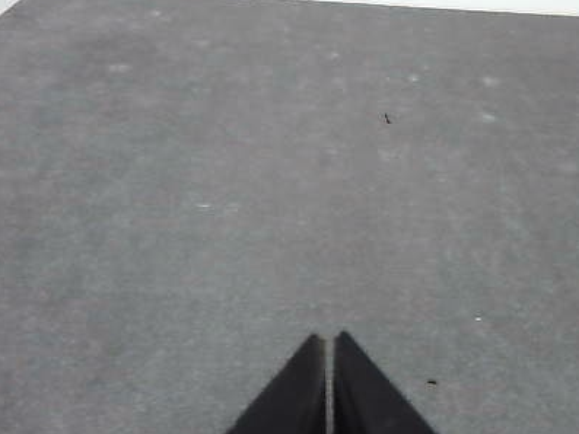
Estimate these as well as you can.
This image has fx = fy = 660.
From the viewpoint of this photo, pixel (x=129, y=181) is 38.8 centimeters away.
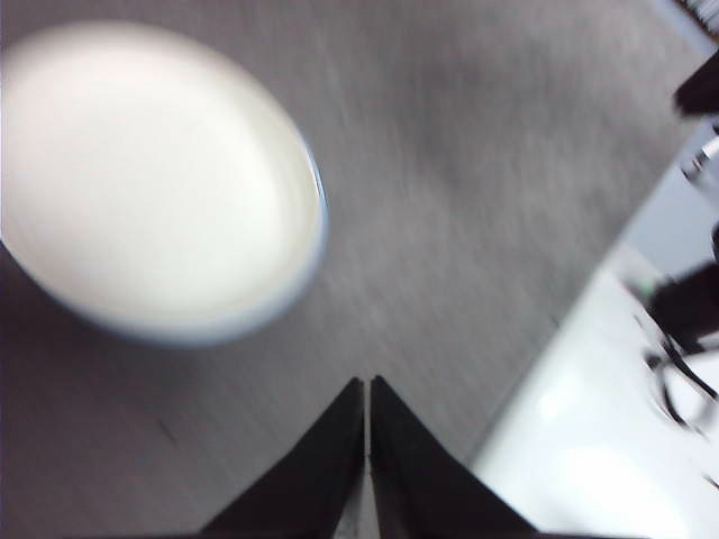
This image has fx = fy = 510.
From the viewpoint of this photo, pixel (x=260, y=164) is 33.0 centimeters away.
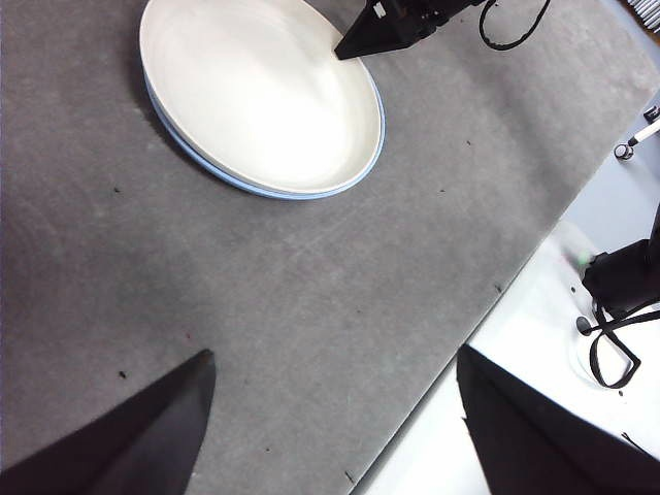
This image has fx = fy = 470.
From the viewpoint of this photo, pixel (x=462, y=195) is 46.1 centimeters away.
